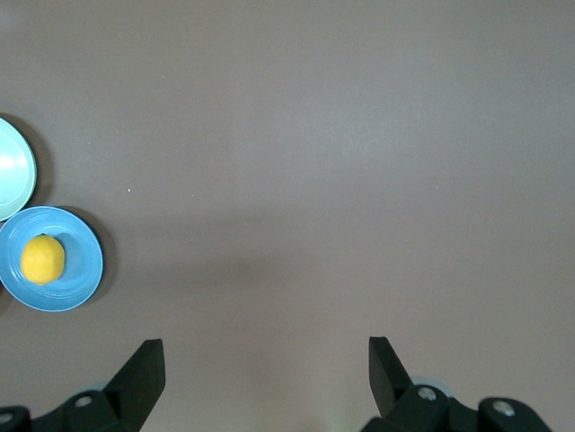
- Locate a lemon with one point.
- (41, 259)
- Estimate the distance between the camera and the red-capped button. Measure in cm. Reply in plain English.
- I can't tell, because I don't see any red-capped button.
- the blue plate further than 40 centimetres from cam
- Yep
